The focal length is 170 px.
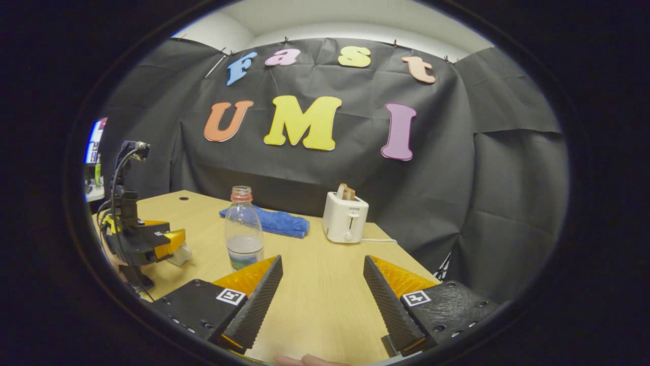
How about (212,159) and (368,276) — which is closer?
(368,276)

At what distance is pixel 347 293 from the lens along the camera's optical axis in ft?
0.895

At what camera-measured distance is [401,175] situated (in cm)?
67.2

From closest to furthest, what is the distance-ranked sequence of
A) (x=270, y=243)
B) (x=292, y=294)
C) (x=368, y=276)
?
1. (x=368, y=276)
2. (x=292, y=294)
3. (x=270, y=243)

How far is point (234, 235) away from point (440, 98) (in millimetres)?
989

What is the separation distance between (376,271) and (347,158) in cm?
63.6

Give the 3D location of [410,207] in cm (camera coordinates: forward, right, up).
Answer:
(66.8, 38.3, -10.4)

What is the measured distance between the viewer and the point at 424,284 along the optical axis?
7.7 cm

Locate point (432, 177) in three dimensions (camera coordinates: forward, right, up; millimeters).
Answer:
(612, 473, 49)

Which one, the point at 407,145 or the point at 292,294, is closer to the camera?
the point at 292,294

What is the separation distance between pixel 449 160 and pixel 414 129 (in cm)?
22.9

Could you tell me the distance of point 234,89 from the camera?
79.7cm

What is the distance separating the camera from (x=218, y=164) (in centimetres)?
79.5

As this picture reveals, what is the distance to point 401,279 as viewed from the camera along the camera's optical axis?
0.092m

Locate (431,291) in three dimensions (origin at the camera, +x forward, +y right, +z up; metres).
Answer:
(0.061, 0.061, -0.068)

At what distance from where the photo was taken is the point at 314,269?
36.0 cm

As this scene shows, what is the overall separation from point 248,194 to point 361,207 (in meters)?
0.378

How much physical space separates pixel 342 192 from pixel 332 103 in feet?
1.612

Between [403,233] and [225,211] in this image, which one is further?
[403,233]

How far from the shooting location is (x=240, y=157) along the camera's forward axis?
776mm

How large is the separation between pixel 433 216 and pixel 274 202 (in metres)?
0.769

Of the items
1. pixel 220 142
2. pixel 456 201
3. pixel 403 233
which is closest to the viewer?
pixel 456 201

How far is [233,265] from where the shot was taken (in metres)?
0.204
